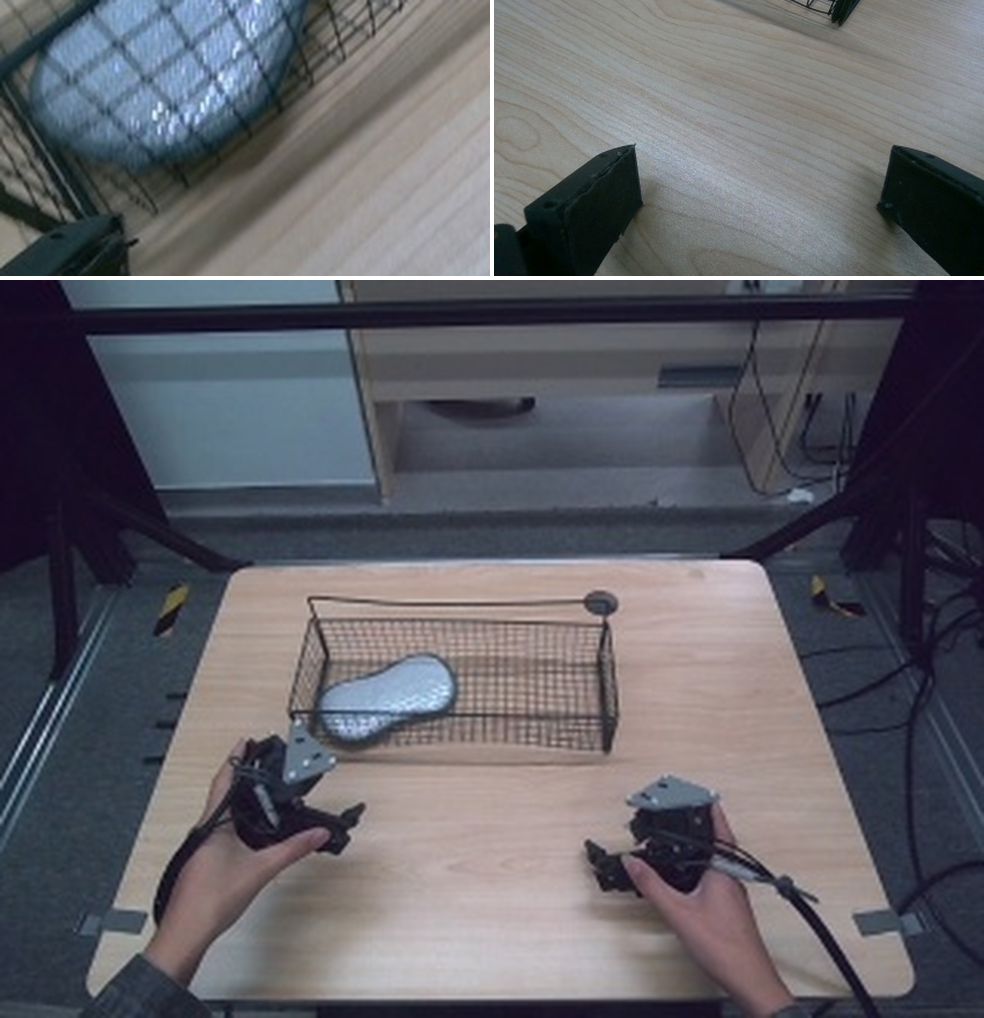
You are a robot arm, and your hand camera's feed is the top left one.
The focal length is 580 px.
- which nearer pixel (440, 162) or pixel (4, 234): Pixel (440, 162)
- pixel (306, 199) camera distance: 19.6cm
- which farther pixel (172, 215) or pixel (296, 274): Pixel (172, 215)
